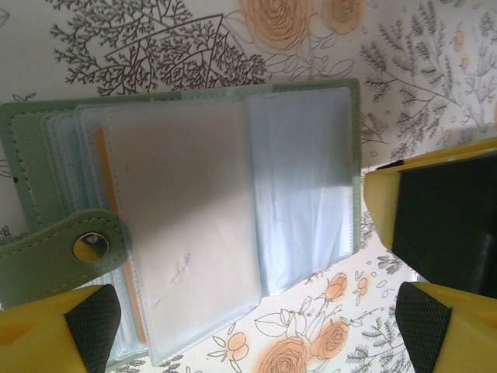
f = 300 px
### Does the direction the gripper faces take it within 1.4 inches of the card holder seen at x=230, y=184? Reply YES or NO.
YES

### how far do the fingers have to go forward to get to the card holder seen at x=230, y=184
4.8 centimeters

